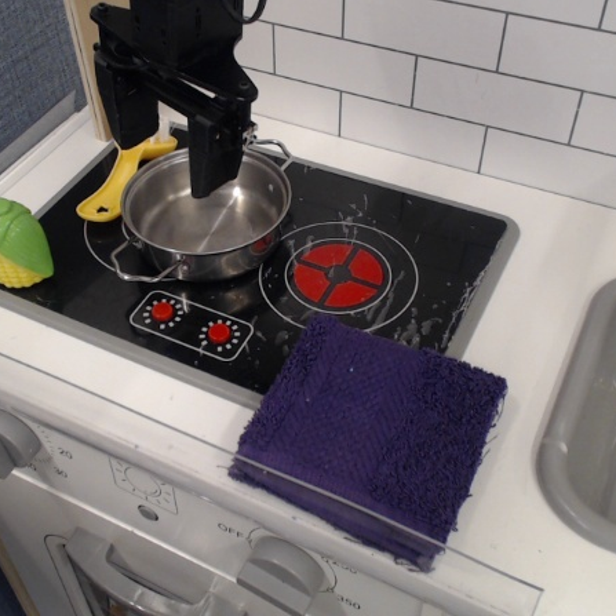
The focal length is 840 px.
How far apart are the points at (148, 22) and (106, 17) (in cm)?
4.4
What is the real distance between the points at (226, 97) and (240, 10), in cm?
5.0
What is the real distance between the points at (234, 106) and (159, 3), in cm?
5.3
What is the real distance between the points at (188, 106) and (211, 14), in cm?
4.3
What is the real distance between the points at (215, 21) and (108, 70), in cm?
6.1
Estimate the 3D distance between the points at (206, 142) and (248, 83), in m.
0.03
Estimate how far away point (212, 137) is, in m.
0.38
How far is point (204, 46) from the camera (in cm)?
38.0
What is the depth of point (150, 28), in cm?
36.7
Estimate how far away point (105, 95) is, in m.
0.41
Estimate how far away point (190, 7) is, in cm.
36.0
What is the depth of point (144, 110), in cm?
43.3
